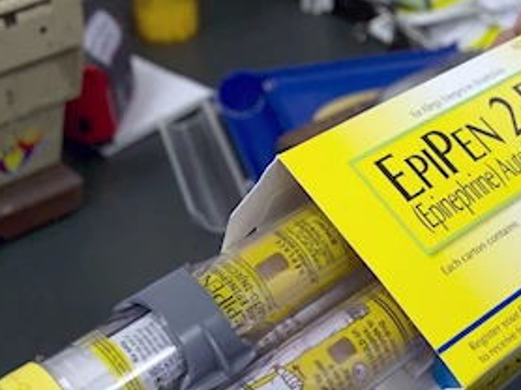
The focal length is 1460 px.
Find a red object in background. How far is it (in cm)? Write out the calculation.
Location: (102, 83)
Opposite edges: (90, 145), (111, 15)
Size in pixels = sqrt((111 - 90)**2 + (145 - 15)**2) = 132 px
Physical size ~ 6.2 cm
Depth = focal length * physical size / size in pixels = 1460 * 6.2 / 132 = 68.6 cm
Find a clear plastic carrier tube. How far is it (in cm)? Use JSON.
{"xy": [178, 340], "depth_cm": 45.8}
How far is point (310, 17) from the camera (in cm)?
81.6
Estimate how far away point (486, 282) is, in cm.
46.8
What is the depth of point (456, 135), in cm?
49.5
